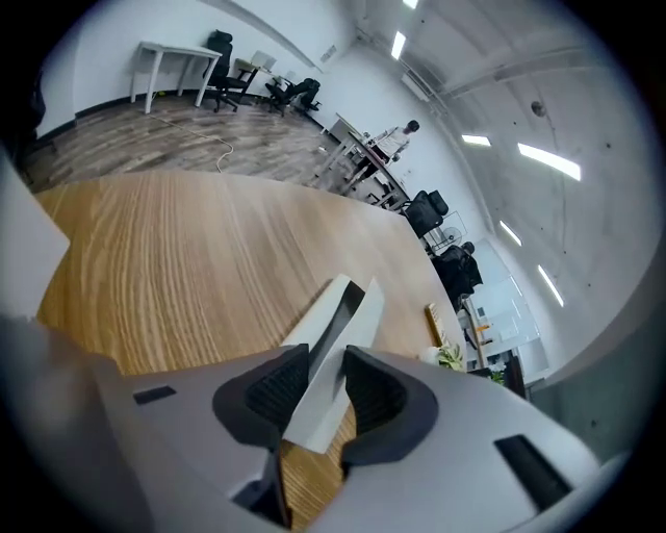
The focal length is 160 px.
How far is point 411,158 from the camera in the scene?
151.72 inches

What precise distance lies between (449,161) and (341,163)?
3367mm

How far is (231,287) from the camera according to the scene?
123 mm

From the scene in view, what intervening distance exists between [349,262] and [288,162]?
2.227 m

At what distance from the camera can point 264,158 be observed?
61.90 inches

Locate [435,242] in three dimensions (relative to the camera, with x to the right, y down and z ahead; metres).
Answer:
(3.814, -0.965, 5.049)

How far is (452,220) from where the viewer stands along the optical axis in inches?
175.38

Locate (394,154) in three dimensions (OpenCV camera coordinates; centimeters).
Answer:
(108.6, -192.6, 220.0)

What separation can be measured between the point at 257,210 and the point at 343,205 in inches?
8.13

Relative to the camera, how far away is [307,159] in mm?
2235

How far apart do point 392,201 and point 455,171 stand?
10.267 ft

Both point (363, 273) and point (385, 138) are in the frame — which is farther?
point (385, 138)

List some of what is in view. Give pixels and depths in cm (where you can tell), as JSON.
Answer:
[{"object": "table", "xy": [187, 250], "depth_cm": 10.9}, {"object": "case", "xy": [337, 333]}]

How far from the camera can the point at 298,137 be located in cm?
246.8

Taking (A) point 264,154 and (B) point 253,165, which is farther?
(A) point 264,154

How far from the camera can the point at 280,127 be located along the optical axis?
2.274m

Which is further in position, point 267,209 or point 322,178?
point 322,178

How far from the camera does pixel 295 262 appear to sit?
180 mm
